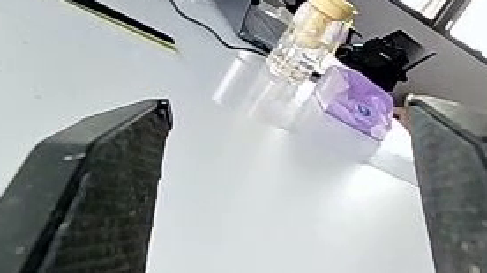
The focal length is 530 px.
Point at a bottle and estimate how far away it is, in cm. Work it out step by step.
Position in the image: (320, 25)
Endpoints: (293, 15), (339, 43)
Span in the image = sqrt((339 - 293)^2 + (43 - 15)^2) = 54 px
Physical span: about 8.2 cm
Distance = focal length * physical span / span in the image = 530 * 8.2 / 54 = 80.5 cm
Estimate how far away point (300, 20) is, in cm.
82.1
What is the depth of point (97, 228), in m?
0.069
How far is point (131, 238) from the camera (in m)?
0.081
